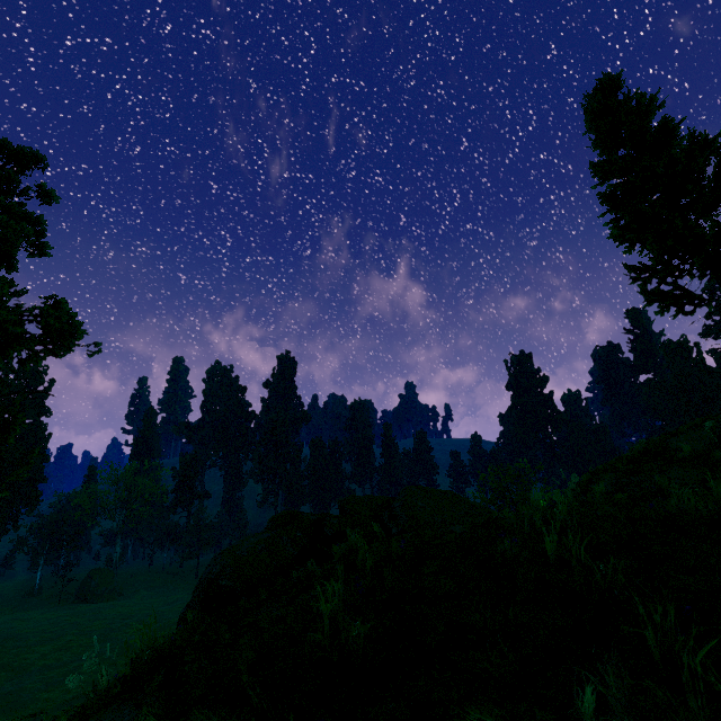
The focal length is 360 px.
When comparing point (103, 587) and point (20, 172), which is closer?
point (20, 172)

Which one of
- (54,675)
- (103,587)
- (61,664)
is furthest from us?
(103,587)

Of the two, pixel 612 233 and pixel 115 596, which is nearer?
pixel 612 233

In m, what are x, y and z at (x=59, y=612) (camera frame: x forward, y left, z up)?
(54.56, 45.61, -38.11)

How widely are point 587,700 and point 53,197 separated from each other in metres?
29.0

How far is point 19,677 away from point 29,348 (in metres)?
35.4

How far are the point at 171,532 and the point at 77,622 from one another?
29.4 m

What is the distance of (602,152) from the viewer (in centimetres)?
1748

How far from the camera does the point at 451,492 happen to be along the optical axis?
10719 millimetres

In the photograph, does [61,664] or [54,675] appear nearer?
[54,675]

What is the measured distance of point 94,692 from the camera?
5.03 meters

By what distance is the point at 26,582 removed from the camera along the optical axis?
74.1 meters

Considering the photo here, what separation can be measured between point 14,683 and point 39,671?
2579 mm

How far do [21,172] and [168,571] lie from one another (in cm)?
8049

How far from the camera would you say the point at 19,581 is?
248 feet

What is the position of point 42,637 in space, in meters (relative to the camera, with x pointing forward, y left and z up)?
(43.09, 38.04, -33.06)

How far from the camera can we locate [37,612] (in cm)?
5512

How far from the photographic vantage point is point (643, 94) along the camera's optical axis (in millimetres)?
15727

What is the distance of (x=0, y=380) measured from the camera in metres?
50.5

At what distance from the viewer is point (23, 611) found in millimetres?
58750

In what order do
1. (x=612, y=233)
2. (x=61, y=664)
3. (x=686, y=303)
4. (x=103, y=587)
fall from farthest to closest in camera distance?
(x=103, y=587)
(x=61, y=664)
(x=612, y=233)
(x=686, y=303)

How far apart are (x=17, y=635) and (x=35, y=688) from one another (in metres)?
23.7

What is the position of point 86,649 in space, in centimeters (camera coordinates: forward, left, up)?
(3856, 2934, -3091)
